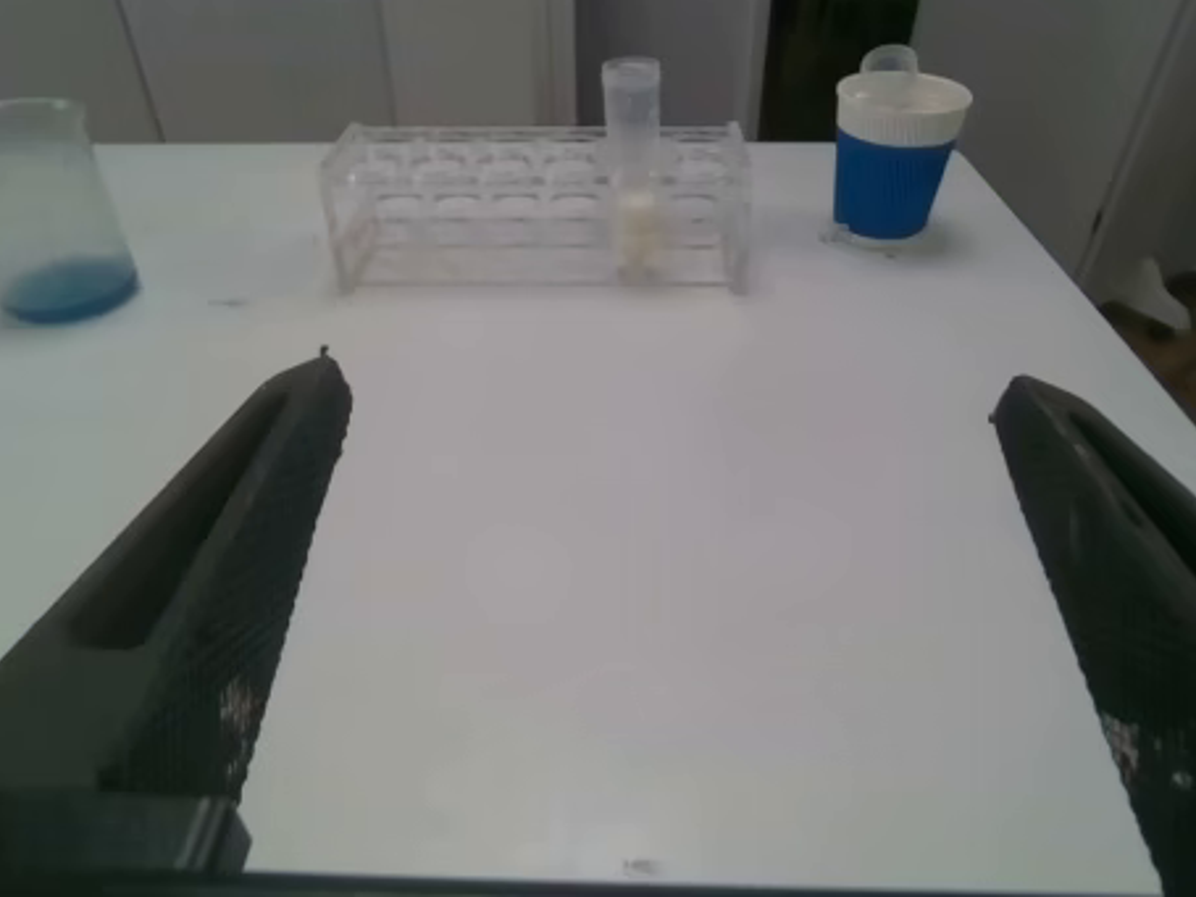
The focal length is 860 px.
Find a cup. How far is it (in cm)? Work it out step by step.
Location: (902, 109)
Edge pixels: (839, 129), (945, 167)
Apparent size = √((945 - 839)² + (167 - 129)²) = 113 px
Physical size ≈ 6.7 cm
Depth = focal length · physical size / apparent size = 860 · 6.7 / 113 = 51.0 cm
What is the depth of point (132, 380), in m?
0.435
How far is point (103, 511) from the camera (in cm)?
36.0
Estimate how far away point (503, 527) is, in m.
0.351
